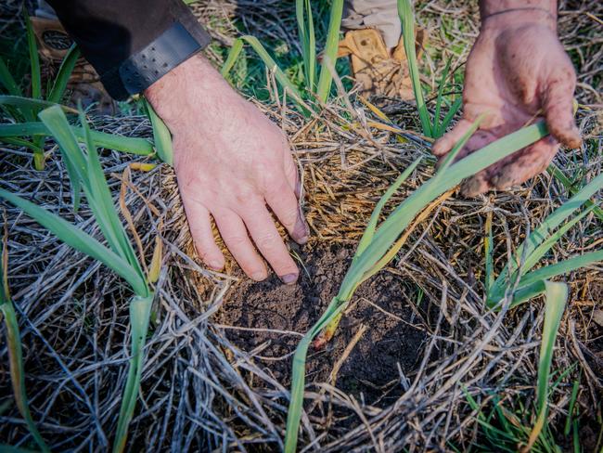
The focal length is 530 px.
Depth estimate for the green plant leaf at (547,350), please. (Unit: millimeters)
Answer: The green plant leaf at (547,350) sits 361 millimeters from the camera.
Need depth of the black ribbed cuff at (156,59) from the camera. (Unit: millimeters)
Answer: The z-distance from the camera to the black ribbed cuff at (156,59) is 478 millimeters.
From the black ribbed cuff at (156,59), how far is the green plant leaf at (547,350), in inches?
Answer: The distance of the black ribbed cuff at (156,59) from the green plant leaf at (547,350) is about 15.7 inches.
